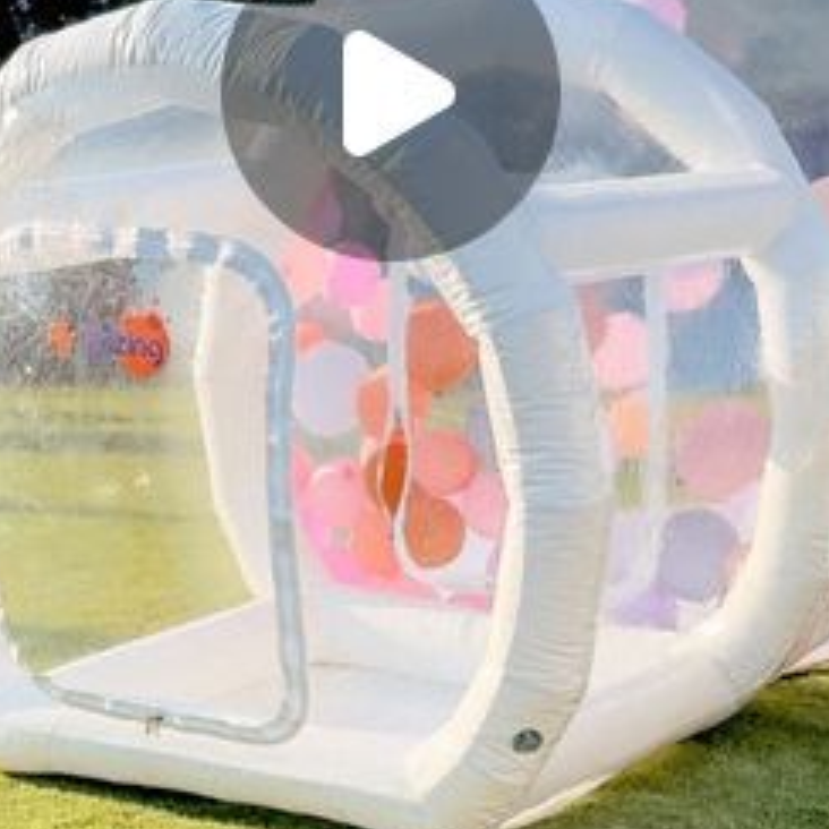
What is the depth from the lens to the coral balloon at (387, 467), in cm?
454.7
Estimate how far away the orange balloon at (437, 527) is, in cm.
448.0
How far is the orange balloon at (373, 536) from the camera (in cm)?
462.9
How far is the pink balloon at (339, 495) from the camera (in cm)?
466.0
